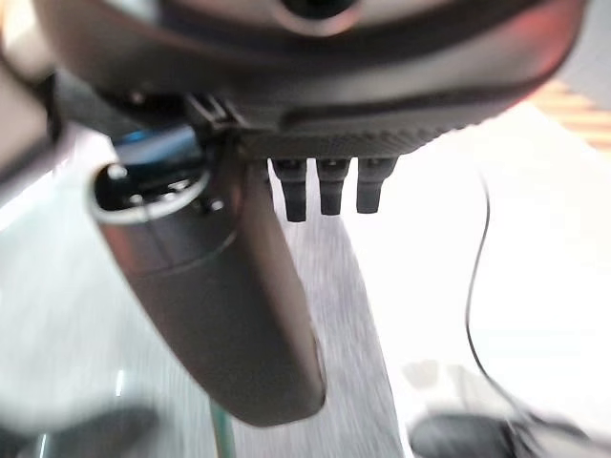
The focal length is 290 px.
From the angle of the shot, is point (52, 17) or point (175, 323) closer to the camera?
point (52, 17)

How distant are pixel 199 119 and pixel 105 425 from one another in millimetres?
192

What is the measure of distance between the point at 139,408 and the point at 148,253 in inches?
5.47

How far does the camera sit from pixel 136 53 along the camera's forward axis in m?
0.040

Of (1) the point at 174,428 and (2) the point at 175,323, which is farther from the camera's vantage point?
(1) the point at 174,428

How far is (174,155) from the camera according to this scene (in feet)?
0.163

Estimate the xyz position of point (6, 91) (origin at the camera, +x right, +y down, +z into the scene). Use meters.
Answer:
(-0.208, -0.102, 0.196)

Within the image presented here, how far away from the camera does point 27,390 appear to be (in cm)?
18.1

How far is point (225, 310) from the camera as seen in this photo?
0.207ft

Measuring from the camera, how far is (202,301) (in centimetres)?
6.0

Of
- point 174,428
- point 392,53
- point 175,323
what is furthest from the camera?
point 174,428

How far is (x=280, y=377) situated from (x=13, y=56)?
0.273 metres

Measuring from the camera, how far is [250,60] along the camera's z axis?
0.040 m

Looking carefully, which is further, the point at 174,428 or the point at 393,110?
the point at 174,428

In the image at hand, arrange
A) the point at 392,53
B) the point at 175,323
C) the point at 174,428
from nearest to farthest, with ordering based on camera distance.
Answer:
the point at 392,53 < the point at 175,323 < the point at 174,428

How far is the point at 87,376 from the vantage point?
0.169 metres

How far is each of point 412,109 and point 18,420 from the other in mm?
260

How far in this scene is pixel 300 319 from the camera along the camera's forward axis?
3.48 inches

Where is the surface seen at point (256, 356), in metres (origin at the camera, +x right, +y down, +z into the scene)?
(-0.013, 0.031, 0.075)

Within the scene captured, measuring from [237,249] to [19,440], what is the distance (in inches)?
8.53

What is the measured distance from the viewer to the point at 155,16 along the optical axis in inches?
1.57

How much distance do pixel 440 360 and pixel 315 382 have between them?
542mm

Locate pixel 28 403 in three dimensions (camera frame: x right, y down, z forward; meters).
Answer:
(-0.173, 0.104, 0.176)
